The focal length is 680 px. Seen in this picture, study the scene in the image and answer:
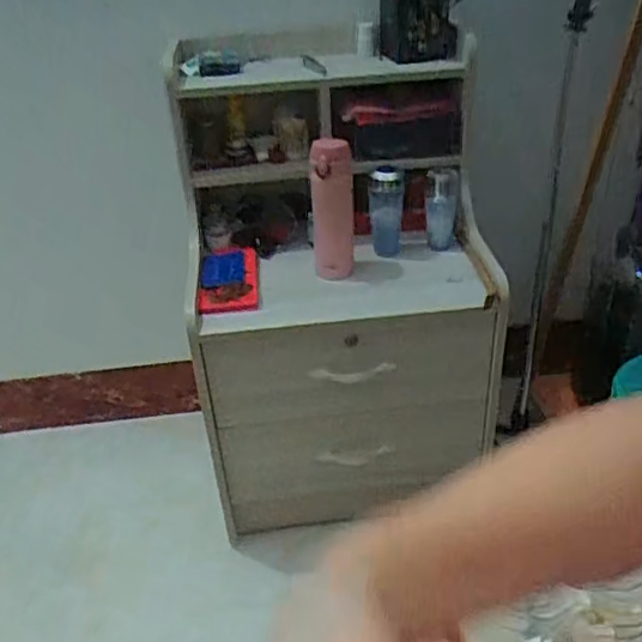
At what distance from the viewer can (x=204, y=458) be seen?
4.584 ft

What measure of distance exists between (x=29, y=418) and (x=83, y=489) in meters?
0.361

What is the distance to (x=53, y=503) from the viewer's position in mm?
1356

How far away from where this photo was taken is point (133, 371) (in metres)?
1.564

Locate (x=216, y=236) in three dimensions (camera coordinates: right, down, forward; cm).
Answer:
(-18.6, -15.0, 121.0)

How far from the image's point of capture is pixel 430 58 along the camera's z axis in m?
1.136

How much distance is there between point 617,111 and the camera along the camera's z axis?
1176 millimetres

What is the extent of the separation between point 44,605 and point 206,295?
25.54 inches

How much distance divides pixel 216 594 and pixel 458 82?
3.236ft

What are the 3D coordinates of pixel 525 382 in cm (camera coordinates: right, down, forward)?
(46.1, 13.9, 153.7)

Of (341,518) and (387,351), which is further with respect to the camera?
(341,518)

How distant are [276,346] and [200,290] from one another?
0.509ft

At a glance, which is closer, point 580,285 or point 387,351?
point 387,351

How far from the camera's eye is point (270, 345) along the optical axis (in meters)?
1.055

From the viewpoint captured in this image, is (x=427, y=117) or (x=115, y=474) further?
(x=115, y=474)

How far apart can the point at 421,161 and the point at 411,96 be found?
13.1cm

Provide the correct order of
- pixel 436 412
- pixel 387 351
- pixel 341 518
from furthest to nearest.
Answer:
pixel 341 518 → pixel 436 412 → pixel 387 351

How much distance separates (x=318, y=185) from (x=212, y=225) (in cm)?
24.7

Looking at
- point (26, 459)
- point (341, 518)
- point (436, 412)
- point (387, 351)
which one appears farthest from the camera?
point (26, 459)

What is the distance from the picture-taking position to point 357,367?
1096 mm

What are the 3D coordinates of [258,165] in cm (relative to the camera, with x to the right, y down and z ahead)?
(-11.0, -27.0, 118.5)

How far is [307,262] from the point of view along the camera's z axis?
3.858ft

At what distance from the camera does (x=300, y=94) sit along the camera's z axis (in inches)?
43.69
